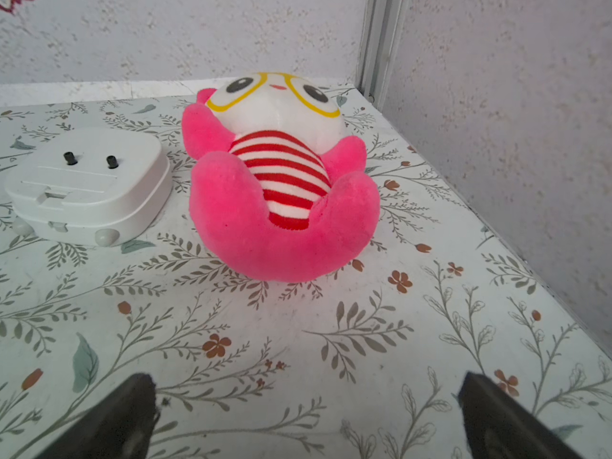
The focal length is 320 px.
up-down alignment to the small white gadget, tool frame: up 7 millimeters
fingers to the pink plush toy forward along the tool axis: 117 millimeters
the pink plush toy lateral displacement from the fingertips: left 19 millimeters
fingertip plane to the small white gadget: 138 millimeters
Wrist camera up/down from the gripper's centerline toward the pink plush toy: up
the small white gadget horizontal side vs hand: left
